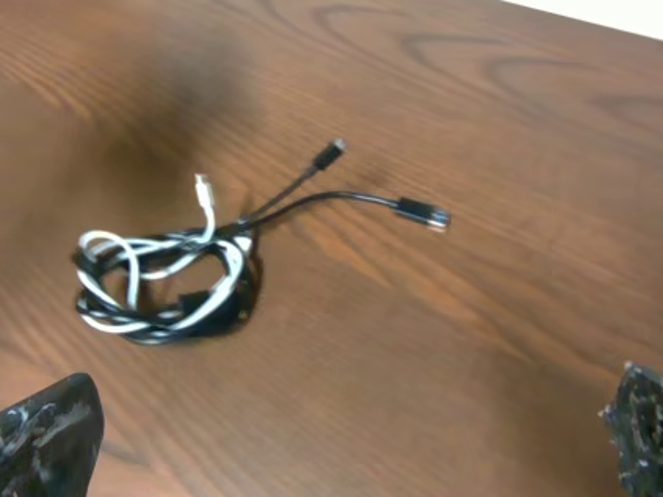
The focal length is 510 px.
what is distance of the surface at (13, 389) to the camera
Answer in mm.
357 millimetres.
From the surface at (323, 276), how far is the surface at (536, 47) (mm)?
308 millimetres.
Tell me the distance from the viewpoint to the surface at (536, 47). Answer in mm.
471 millimetres.
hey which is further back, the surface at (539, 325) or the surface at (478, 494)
The surface at (539, 325).
